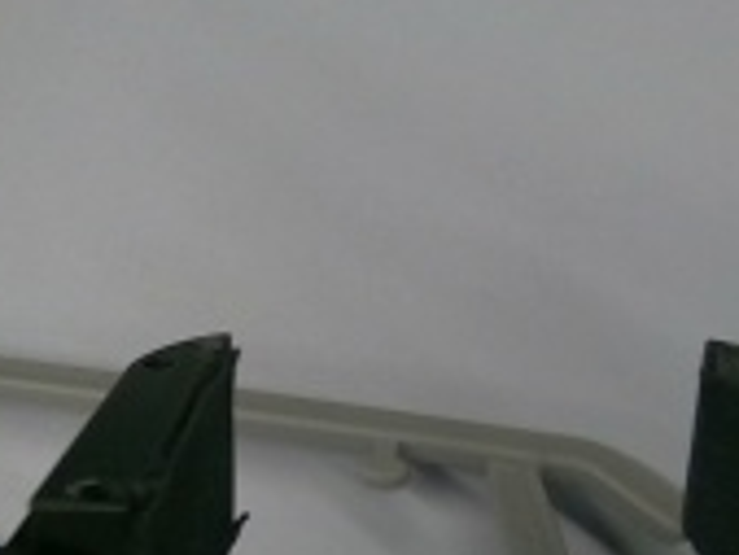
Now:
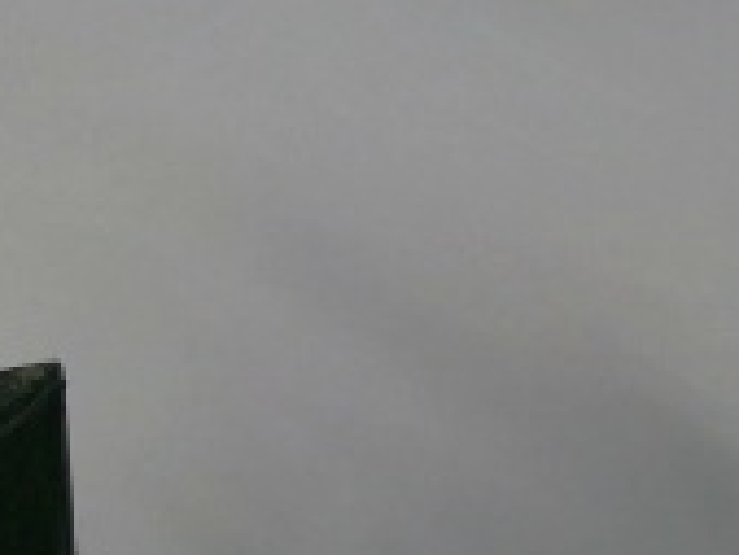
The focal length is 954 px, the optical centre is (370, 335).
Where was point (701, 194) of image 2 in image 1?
out of view
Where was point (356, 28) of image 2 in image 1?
hidden
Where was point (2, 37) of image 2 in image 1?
out of view
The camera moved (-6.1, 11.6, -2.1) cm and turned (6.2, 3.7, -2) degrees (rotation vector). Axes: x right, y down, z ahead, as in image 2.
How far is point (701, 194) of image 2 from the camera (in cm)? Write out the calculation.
In image 1: out of view, so can't triangulate
Estimated depth ≈ 19.5 cm
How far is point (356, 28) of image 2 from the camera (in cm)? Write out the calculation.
In image 1: hidden, so can't triangulate
Estimated depth ≈ 22.6 cm
